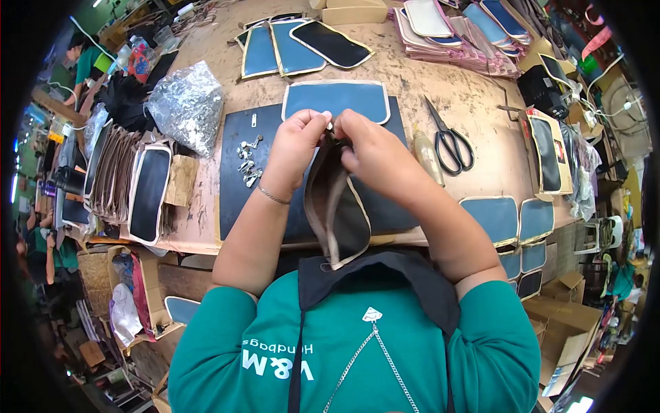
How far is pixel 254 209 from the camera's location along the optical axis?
0.879 ft

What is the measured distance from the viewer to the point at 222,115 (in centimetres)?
44.1

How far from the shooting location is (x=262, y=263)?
0.282 m

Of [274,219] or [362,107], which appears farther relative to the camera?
[362,107]

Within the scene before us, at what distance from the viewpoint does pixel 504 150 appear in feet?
1.454

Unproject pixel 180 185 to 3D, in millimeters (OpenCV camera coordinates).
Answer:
(-350, -40, 380)

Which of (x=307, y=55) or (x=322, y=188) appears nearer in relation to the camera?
(x=322, y=188)

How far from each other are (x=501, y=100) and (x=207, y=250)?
0.951 m

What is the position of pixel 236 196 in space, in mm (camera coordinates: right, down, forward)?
(-204, -16, 400)

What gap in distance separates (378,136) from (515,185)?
0.485 metres

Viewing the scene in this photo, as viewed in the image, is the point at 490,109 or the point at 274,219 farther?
the point at 490,109

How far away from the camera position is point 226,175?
0.405m

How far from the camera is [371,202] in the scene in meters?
0.396

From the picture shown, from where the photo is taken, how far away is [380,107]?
41.9 centimetres

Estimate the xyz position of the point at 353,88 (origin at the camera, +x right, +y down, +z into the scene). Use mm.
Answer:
(40, -262, 429)

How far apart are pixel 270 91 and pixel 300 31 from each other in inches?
8.57

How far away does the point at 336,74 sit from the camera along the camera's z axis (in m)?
0.461

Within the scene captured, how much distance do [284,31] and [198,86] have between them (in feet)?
0.970

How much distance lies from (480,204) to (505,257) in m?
0.419

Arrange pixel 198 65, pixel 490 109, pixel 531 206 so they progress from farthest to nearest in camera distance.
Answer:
pixel 490 109 → pixel 531 206 → pixel 198 65

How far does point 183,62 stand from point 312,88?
57.1 centimetres

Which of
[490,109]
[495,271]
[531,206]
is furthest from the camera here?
[490,109]

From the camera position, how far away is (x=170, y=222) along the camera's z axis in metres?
0.401
